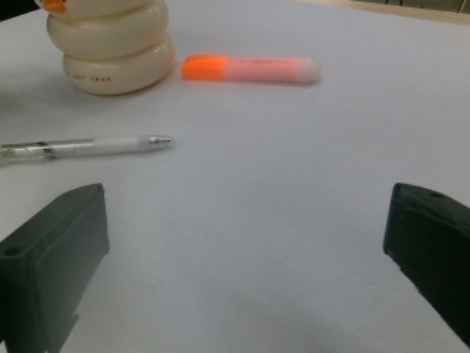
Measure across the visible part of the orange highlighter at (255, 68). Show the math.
Actual size ≈ 11.9 cm
Endpoints: (181, 66), (319, 71)
Apparent size = √((319 − 181)² + (71 − 66)²) = 138 px
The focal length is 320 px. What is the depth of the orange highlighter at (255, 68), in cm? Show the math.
Distance = focal length × actual size / apparent size = 320 × 11.9 / 138 = 27.6 cm
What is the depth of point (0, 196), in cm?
20.1
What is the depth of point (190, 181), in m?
0.20
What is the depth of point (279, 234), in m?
0.16
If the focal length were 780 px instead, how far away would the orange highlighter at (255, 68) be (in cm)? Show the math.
Distance = focal length × actual size / apparent size = 780 × 11.9 / 138 = 67.3 cm
